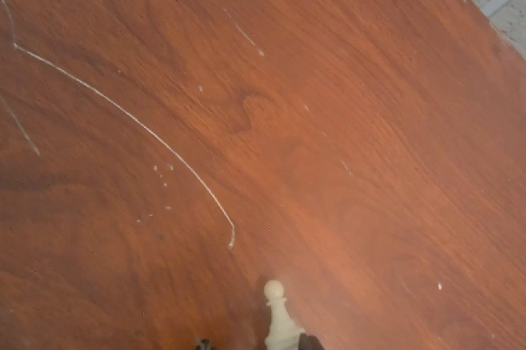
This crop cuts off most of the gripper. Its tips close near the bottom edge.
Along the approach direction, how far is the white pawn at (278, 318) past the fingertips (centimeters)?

The white pawn at (278, 318): 1.0 centimeters.

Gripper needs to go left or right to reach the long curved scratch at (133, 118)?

Left, that's it.

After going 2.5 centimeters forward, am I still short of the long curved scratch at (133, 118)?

Yes.

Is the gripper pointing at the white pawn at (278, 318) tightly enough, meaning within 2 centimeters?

Yes.

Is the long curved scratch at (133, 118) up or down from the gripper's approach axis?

Move the gripper up.

